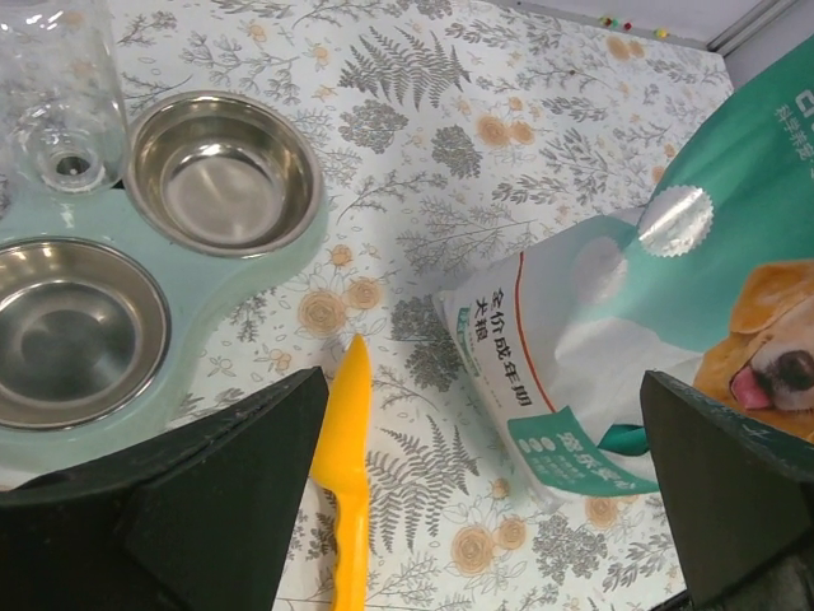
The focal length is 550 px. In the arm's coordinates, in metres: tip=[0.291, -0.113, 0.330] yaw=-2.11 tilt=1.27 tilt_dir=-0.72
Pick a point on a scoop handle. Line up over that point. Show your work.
Scoop handle: at (352, 503)
Spot straight below the gripper: (279, 463)
Error right in the image ≈ 0.048 m
Error up in the image ≈ -0.028 m
Image right, in the arm's axes = (cos(yaw), sin(yaw)) = (cos(-2.11), sin(-2.11)) = (-0.513, -0.858)
Image up, in the arm's axes = (-sin(yaw), cos(yaw)) = (0.858, -0.513)
Move = error right * image right + error up * image up = 0.048 * (-0.513, -0.858) + (-0.028) * (0.858, -0.513) = (-0.049, -0.027) m
Goal = tip + move = (0.291, -0.113) + (-0.049, -0.027) = (0.242, -0.140) m
Length of the move = sqrt((-0.049)^2 + (-0.027)^2) = 0.056 m
Lined up before the move (within 0.02 m)? 0.056 >= 0.02, so no
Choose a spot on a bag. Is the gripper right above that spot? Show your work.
Bag: at (768, 289)
Spot straight below the gripper: (279, 463)
Error right in the image ≈ 0.187 m
Error up in the image ≈ 0.075 m
Image right, in the arm's axes = (cos(yaw), sin(yaw)) = (cos(-2.11), sin(-2.11)) = (-0.513, -0.858)
Image up, in the arm's axes = (-sin(yaw), cos(yaw)) = (0.858, -0.513)
Move = error right * image right + error up * image up = 0.187 * (-0.513, -0.858) + 0.075 * (0.858, -0.513) = (-0.032, -0.199) m
Goal = tip + move = (0.291, -0.113) + (-0.032, -0.199) = (0.259, -0.312) m
Length of the move = sqrt((-0.032)^2 + (-0.199)^2) = 0.202 m
Lined up (within 0.02 m)? 0.202 >= 0.02, so no
